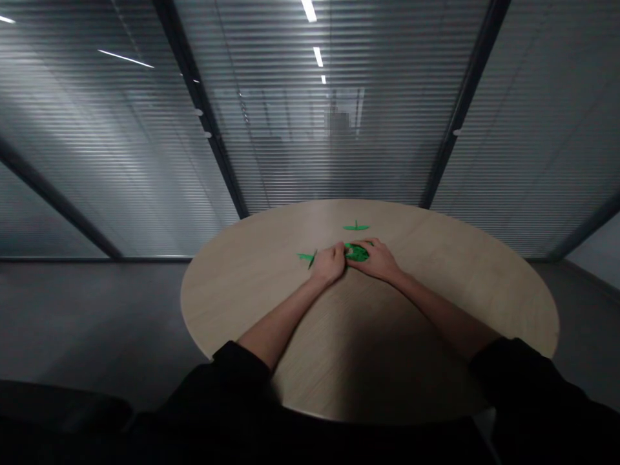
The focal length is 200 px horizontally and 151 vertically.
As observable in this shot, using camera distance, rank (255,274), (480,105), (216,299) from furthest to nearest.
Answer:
(480,105), (255,274), (216,299)

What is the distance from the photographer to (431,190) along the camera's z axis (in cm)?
107.7

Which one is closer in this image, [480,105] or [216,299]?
[216,299]

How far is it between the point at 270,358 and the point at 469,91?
51.58 inches

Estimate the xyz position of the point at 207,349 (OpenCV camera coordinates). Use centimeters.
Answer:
(-15.2, 23.4, 32.2)

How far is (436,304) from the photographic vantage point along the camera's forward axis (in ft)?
1.042

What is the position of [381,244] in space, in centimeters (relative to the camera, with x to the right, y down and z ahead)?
(17.5, 3.8, 47.8)

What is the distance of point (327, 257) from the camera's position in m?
0.415

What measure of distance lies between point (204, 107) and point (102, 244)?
1941 millimetres

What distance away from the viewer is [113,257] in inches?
70.67

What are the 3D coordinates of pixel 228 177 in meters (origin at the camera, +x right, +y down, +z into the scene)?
(-0.428, -0.393, 1.132)

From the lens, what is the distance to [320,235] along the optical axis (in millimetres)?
614

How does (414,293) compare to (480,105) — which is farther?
(480,105)

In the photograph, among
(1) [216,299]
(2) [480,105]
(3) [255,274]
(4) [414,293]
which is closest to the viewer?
(4) [414,293]

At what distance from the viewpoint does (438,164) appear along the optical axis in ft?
3.243

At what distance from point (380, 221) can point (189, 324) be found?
24.23 inches

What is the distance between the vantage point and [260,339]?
0.910 feet

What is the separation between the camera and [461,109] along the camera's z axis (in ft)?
2.640

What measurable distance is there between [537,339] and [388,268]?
26.7 centimetres

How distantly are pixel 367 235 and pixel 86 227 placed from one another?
9.780ft

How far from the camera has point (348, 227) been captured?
653 mm

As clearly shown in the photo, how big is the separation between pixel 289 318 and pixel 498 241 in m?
0.639
